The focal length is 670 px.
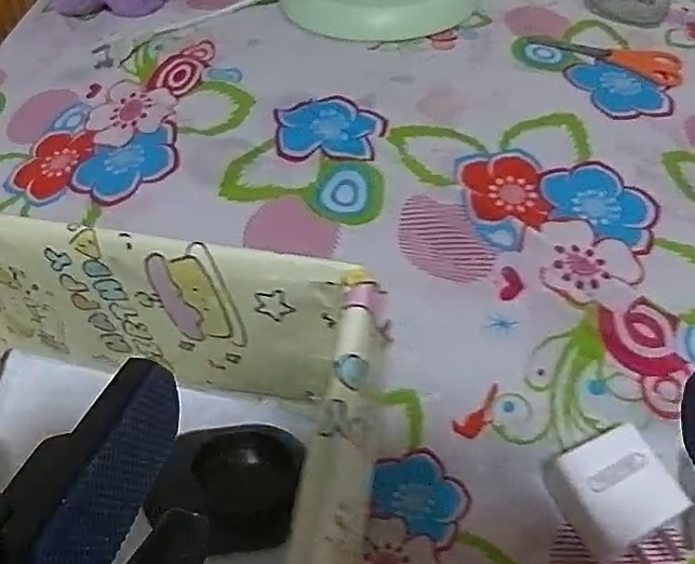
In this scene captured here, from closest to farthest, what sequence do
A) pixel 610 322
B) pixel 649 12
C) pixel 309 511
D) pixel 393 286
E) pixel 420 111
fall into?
pixel 309 511 < pixel 610 322 < pixel 393 286 < pixel 420 111 < pixel 649 12

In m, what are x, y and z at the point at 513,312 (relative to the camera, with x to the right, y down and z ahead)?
(0.081, 0.016, 0.319)

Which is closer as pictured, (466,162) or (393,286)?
(393,286)

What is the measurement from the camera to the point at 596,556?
0.766ft

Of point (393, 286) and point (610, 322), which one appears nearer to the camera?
point (610, 322)

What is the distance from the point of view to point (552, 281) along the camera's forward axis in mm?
330

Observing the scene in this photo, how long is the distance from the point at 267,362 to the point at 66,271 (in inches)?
3.33

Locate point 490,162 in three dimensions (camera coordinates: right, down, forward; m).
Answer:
(0.087, -0.072, 0.395)

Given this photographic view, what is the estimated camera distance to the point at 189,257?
0.22 meters

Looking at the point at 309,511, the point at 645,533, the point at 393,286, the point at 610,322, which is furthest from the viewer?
the point at 393,286

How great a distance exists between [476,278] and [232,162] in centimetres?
16.9

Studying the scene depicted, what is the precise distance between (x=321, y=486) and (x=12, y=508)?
0.10m

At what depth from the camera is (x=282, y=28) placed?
518mm

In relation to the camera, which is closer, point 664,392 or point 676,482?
point 676,482

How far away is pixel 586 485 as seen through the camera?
236mm

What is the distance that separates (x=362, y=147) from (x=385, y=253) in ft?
0.31

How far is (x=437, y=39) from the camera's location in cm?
49.7

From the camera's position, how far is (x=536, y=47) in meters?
0.48

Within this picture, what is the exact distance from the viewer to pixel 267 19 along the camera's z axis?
20.77 inches

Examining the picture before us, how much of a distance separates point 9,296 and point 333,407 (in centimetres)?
16.5

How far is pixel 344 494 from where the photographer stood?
176 millimetres

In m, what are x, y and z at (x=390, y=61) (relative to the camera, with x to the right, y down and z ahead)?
(0.031, -0.164, 0.477)

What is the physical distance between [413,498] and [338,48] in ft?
1.17
